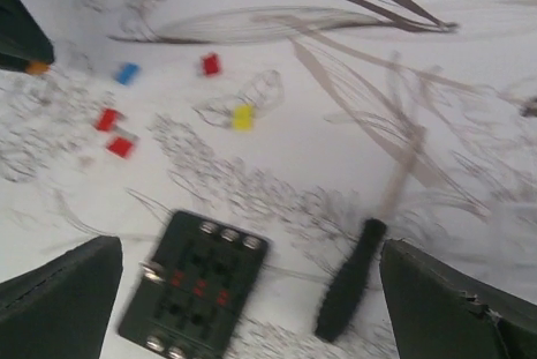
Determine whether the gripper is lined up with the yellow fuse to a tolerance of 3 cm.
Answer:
No
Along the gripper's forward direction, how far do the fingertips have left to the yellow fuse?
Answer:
17.0 cm
